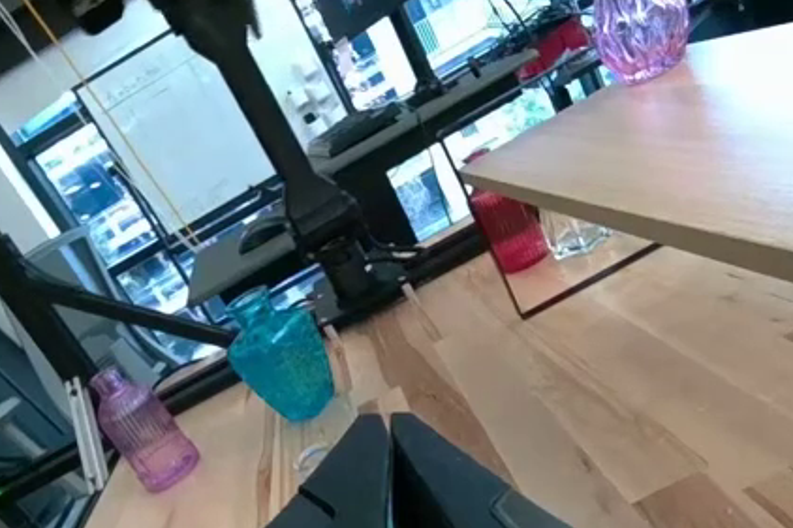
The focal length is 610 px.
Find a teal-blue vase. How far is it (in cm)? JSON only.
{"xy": [277, 350], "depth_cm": 55.6}
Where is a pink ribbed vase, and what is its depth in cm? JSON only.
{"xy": [641, 31], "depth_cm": 41.2}
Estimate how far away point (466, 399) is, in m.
0.478
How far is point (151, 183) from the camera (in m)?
3.340
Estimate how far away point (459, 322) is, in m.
0.606
